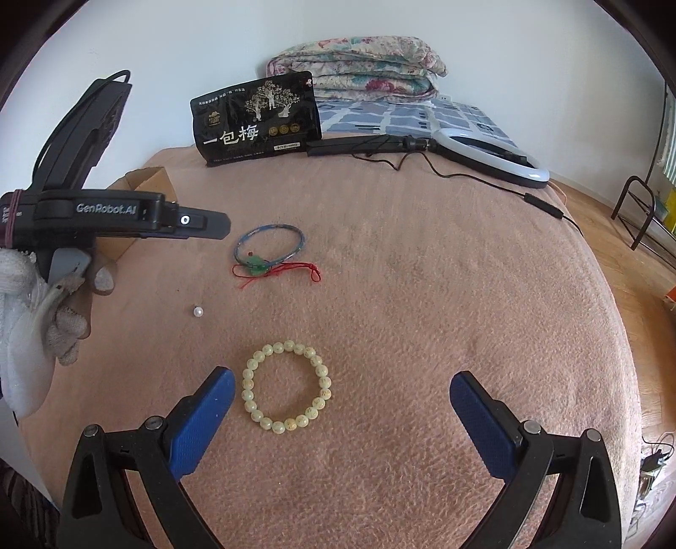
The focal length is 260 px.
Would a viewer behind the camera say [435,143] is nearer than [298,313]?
No

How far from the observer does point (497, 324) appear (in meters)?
0.173

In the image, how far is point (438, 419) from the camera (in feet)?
0.446

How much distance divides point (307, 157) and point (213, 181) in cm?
16.3

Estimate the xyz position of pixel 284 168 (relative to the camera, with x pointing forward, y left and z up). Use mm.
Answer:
(367, 86, 195)

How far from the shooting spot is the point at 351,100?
0.869 meters

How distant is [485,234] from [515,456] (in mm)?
244

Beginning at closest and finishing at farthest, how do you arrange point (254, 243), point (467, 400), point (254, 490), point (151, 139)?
1. point (467, 400)
2. point (254, 490)
3. point (254, 243)
4. point (151, 139)

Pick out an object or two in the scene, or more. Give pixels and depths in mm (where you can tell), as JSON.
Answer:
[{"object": "cardboard box", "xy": [148, 178]}, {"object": "folded quilt", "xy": [359, 63]}, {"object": "loose pearl", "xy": [197, 311], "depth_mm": 191}, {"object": "cream bead bracelet", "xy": [287, 425]}, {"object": "thin blue bangle", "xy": [271, 227]}, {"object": "trailing cable", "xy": [499, 186]}]

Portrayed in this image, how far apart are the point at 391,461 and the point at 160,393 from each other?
0.166 metres

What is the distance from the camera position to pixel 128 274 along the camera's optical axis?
23.7 centimetres

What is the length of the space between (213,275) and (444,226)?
0.773ft

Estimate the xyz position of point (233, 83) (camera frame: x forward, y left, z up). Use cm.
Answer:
(70.8, 41.7, 82.3)

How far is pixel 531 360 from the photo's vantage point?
151 millimetres

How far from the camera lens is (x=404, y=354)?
0.543 feet

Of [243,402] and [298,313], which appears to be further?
[298,313]

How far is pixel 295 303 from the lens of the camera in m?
0.197

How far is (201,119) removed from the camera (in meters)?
0.353
